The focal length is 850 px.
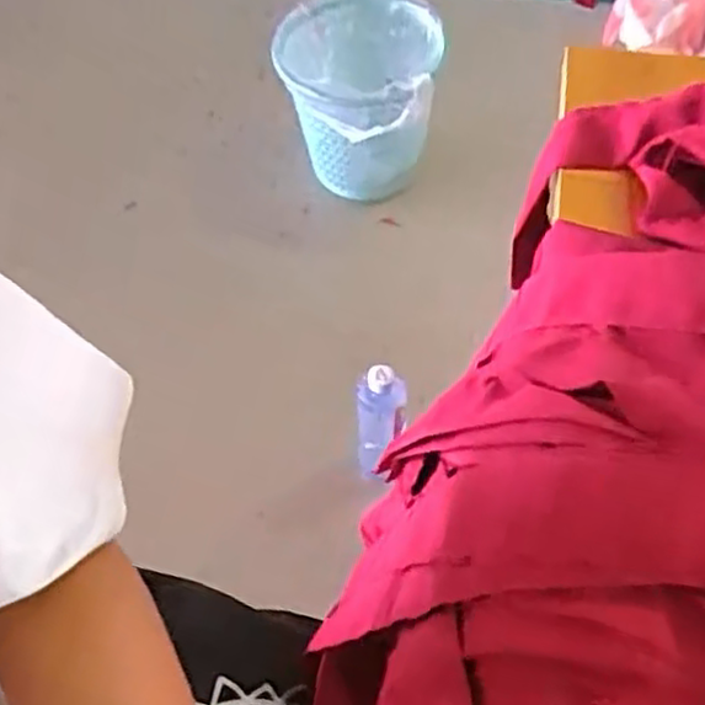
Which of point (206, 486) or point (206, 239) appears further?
point (206, 239)

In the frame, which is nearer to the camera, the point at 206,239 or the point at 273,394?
the point at 273,394

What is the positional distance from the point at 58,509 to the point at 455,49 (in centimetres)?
154.3

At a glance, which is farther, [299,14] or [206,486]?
[299,14]

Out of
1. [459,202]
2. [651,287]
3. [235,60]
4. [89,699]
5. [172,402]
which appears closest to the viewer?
[89,699]

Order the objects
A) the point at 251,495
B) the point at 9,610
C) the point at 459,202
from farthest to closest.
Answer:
the point at 459,202, the point at 251,495, the point at 9,610

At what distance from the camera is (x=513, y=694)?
34.2 cm

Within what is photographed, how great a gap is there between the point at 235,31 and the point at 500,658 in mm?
1537

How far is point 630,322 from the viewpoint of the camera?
0.42 meters

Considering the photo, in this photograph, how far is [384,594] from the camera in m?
0.44

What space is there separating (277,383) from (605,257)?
0.93 meters

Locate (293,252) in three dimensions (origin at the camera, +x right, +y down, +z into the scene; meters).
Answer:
(-0.100, -0.168, 1.472)

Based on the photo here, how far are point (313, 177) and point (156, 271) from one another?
0.33 metres

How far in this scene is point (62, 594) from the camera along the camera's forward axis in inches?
13.28

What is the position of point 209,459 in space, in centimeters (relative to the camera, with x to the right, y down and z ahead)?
(-20.9, 15.8, 124.2)

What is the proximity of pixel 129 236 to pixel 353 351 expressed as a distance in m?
0.44

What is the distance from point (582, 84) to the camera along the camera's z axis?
2.077 ft

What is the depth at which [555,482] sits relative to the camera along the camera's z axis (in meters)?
0.36

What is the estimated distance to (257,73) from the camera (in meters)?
1.60

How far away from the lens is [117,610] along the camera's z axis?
0.34m

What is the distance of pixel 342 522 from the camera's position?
1149 mm

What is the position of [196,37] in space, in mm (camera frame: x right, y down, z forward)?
(-294, -593, 1668)
